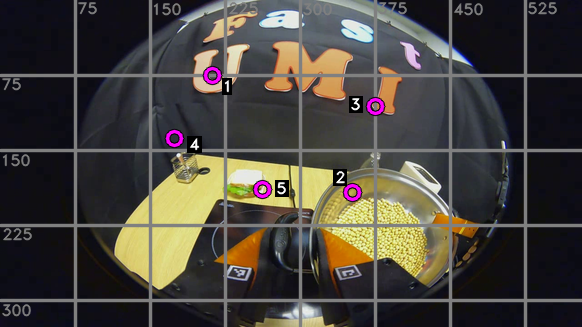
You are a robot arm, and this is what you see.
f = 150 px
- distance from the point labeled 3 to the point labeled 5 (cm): 61.6
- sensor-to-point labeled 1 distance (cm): 49.5
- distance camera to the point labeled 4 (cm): 64.3
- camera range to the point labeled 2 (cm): 22.5
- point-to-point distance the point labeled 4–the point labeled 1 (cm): 46.0
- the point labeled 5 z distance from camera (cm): 47.8
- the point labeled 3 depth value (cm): 52.1
